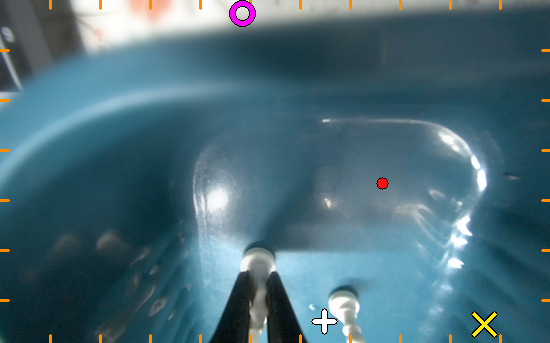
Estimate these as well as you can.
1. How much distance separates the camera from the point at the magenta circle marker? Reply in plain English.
Somewhere near 7.2 centimetres.
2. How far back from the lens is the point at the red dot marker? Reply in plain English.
Looks like 9.3 centimetres.
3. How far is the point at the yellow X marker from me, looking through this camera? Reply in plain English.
It's about 10.2 centimetres away.
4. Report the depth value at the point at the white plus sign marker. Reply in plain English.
About 12.6 centimetres from the camera.
